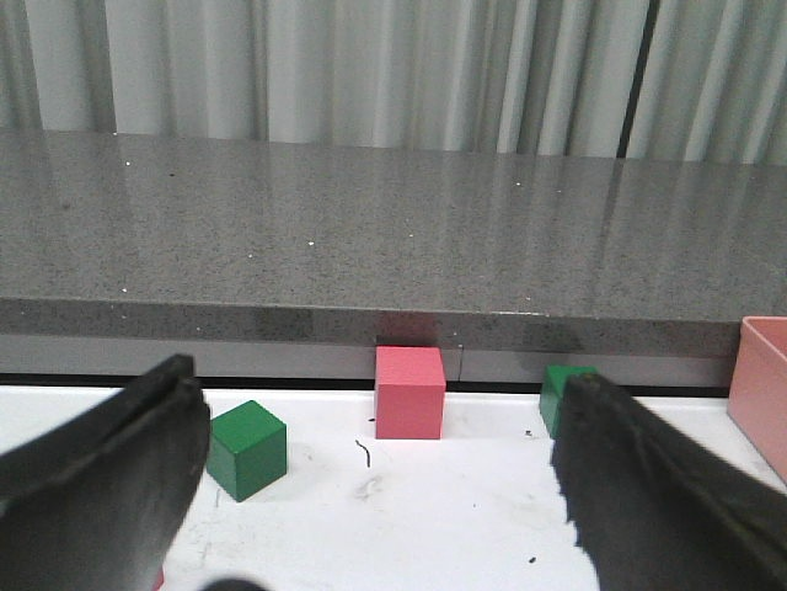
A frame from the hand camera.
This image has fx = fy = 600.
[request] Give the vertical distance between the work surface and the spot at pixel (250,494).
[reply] 0 mm
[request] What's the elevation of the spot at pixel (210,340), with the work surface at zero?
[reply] 52 mm
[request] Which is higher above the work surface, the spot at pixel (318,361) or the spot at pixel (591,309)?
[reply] The spot at pixel (591,309)
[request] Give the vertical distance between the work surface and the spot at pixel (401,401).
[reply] 42 mm
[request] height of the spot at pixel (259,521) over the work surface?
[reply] 0 mm
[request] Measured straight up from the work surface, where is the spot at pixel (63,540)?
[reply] 312 mm
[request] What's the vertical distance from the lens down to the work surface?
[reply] 372 mm
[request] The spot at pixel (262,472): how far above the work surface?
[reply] 17 mm
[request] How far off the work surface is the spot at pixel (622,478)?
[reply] 308 mm
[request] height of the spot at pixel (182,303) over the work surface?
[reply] 93 mm
